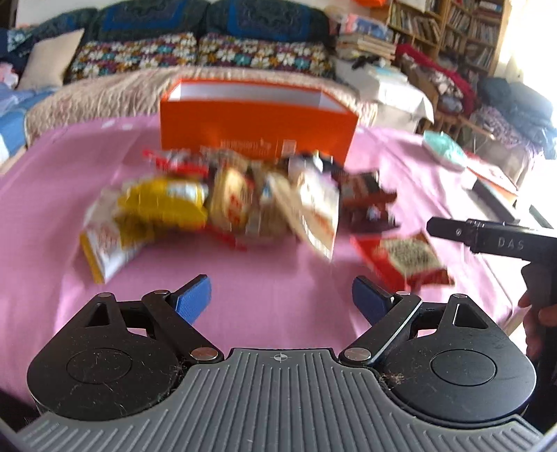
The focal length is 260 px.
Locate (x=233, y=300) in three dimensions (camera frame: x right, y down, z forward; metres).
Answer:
(-0.043, 0.068, 0.210)

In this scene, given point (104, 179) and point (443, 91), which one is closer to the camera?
point (104, 179)

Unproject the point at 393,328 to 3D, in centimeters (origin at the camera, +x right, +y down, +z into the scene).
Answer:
(3.4, 3.4, 7.3)

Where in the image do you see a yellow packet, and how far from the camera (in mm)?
[163,201], 203 mm

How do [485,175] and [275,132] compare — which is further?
[485,175]

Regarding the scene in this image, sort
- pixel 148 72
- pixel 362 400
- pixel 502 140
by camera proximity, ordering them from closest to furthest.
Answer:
pixel 362 400, pixel 148 72, pixel 502 140

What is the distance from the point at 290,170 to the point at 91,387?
0.275 metres

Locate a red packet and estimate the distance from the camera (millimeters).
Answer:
(403, 261), 236 millimeters

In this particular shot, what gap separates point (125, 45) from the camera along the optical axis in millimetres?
974

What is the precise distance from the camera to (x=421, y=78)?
4.207ft

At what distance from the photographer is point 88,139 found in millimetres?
395

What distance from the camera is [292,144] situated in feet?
1.207

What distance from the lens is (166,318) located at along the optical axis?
7.8cm

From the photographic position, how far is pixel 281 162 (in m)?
0.359

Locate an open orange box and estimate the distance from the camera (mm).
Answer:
(257,118), 330 mm

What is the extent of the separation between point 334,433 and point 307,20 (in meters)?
1.812

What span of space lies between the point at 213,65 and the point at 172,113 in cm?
100.7

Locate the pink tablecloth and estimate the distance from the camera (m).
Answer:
(272,298), 0.219 m

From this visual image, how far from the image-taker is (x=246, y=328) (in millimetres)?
193

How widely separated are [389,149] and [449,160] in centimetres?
17.2

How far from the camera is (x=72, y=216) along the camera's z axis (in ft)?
0.791
